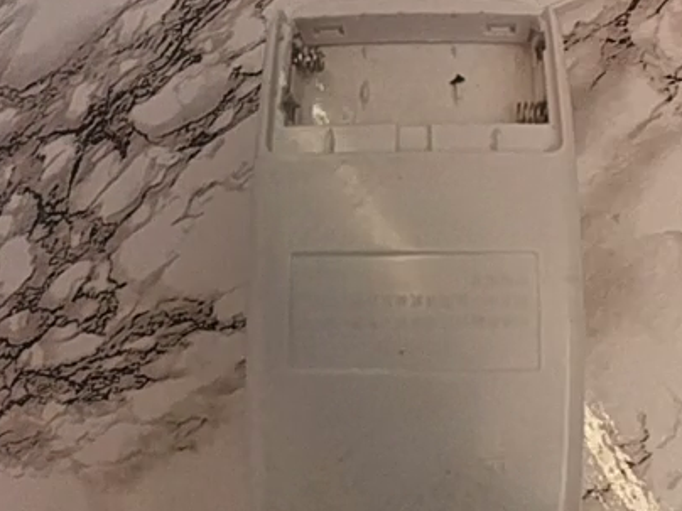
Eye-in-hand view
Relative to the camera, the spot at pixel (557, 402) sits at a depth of 3.1 in.
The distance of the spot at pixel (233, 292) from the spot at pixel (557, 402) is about 4.4 in.
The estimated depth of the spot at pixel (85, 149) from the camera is 7.7 in.
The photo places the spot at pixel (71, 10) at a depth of 8.6 in.
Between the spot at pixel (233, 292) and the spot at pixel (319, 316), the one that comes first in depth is the spot at pixel (319, 316).
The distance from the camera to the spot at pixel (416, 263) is 3.3 in.
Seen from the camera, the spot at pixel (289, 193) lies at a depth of 3.5 in.
